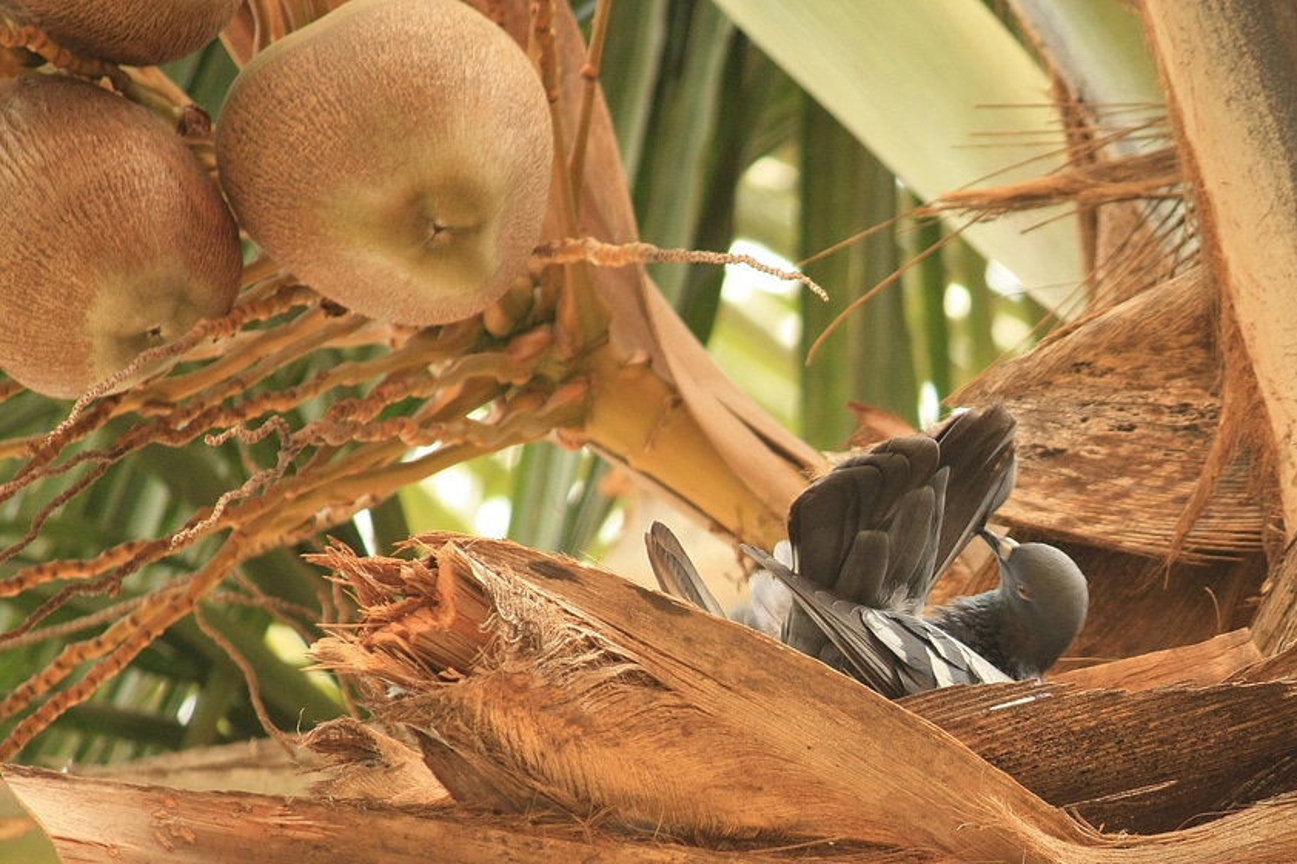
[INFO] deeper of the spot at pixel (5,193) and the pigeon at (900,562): the pigeon at (900,562)
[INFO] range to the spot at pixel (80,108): 1.19 m
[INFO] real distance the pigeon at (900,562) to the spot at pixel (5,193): 0.56 m
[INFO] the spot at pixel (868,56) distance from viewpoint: 1.73 m
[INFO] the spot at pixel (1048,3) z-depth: 1.71 m
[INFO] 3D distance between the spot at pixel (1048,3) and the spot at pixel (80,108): 0.77 m
